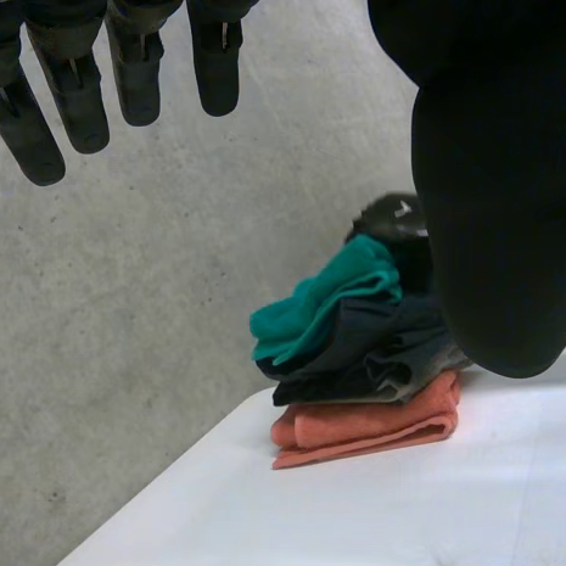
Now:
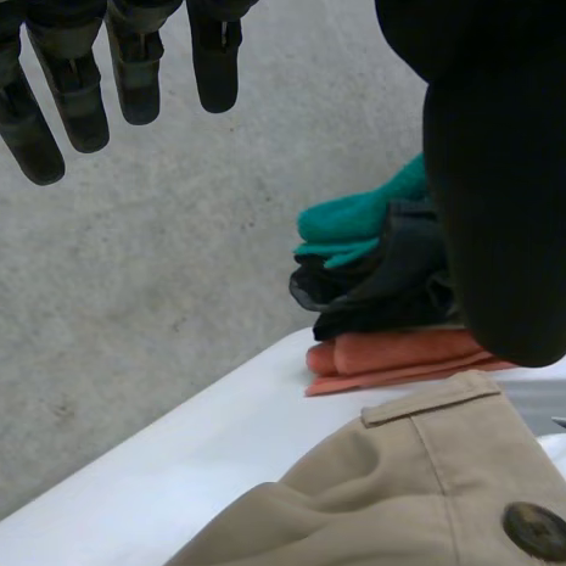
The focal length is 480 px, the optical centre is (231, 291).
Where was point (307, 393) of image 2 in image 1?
[273, 467]
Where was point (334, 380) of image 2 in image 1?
[295, 454]
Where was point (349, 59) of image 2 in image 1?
[285, 135]
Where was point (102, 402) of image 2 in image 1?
[89, 483]
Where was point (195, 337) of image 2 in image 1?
[167, 411]
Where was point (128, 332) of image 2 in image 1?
[108, 415]
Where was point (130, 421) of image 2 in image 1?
[115, 498]
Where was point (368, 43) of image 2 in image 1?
[299, 118]
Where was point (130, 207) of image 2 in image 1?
[103, 299]
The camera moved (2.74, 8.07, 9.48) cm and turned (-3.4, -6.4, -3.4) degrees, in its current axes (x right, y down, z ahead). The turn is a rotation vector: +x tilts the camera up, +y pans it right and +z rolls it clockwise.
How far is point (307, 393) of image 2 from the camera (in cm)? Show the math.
Match in image 1: (273, 467)
Lens distortion: small
Corrected for the turn = (273, 467) rotated by (3.4, 6.4, 3.4) degrees = (317, 441)
Disparity in y = 441 − 393 = 48 px
Pixels from centre = 441 − 291 = 150 px
Depth = (focal length × move down − pixels from centre × move ahead) ÷ disparity = (480 × 8.07 − 150 × 9.48) ÷ 48 = (3873.6 − 1422) ÷ 48 = 2451.6 ÷ 48 = 51.1 cm
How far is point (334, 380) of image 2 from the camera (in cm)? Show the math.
Match in image 1: (295, 454)
Lens distortion: small
Corrected for the turn = (295, 454) rotated by (3.4, 6.4, 3.4) degrees = (340, 431)
Disparity in y = 431 − 380 = 51 px
Pixels from centre = 431 − 291 = 140 px
Depth = (focal length × move down − pixels from centre × move ahead) ÷ disparity = (480 × 8.07 − 140 × 9.48) ÷ 51 = (3873.6 − 1327.2) ÷ 51 = 2546.4 ÷ 51 = 49.9 cm
